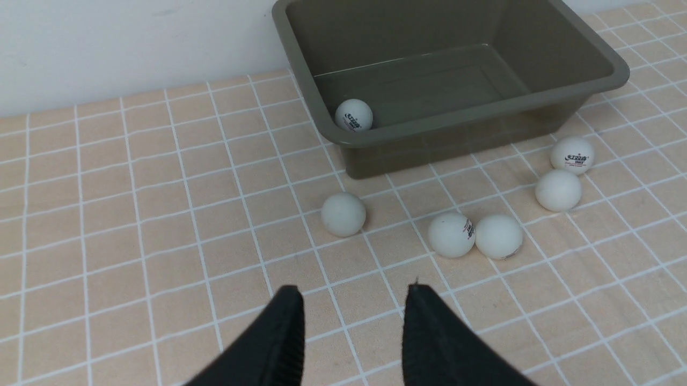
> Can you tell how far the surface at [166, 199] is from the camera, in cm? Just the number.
46.1
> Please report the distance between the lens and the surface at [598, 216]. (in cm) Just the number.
46.5
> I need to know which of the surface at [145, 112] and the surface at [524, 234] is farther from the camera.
surface at [145, 112]
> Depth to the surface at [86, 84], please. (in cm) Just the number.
53.1
